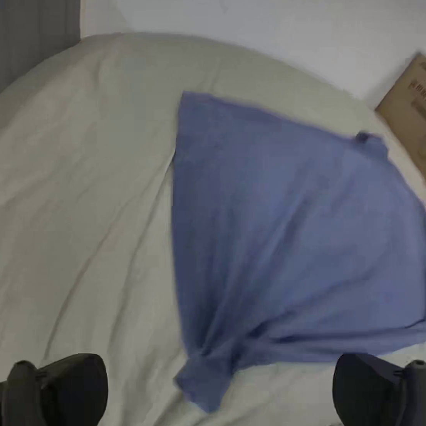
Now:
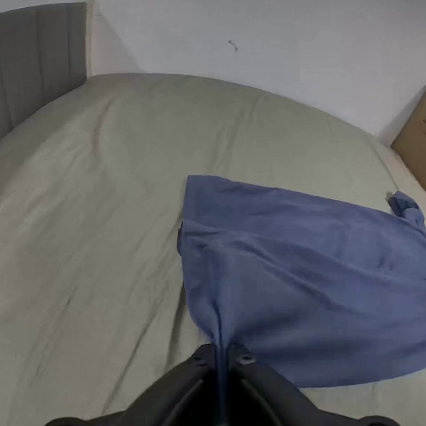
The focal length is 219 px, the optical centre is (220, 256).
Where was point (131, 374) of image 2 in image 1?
[121, 231]
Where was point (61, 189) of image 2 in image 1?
[66, 111]
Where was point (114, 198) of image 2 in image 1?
[114, 114]
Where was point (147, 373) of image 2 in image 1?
[136, 229]
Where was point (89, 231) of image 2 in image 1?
[92, 135]
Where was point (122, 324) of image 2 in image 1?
[117, 194]
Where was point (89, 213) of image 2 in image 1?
[92, 124]
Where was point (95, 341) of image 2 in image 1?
[92, 207]
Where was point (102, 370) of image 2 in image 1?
[95, 229]
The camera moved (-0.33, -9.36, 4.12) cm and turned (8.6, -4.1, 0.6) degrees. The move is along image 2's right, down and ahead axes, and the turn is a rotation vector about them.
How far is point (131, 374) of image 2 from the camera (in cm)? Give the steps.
Same point in image 1: (121, 231)
Lens distortion: too large to triangulate
Depth ≈ 15.9 cm
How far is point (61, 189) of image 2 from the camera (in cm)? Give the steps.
Same point in image 1: (66, 111)
Lens distortion: too large to triangulate
Depth ≈ 24.7 cm
